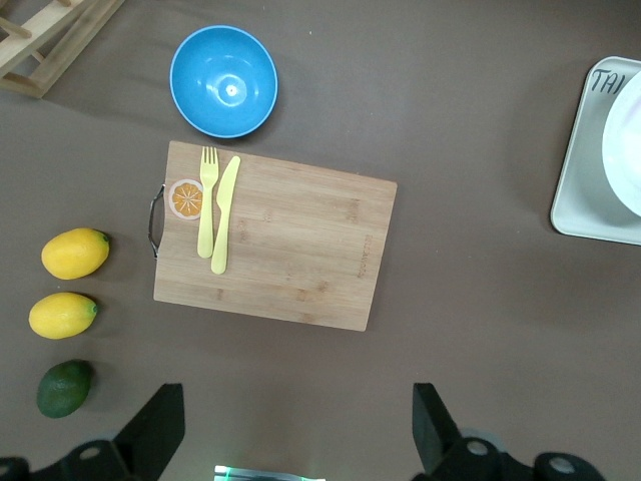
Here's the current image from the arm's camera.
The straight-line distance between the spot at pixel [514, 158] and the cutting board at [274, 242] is 0.387 metres.
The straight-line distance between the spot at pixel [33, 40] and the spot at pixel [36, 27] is 0.016 metres.
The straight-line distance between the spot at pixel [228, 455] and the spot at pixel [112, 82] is 0.612 metres.
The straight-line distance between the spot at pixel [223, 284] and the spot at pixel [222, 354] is 0.121 metres.
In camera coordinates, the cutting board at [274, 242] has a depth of 0.581 metres.
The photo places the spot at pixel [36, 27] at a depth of 0.444 metres.
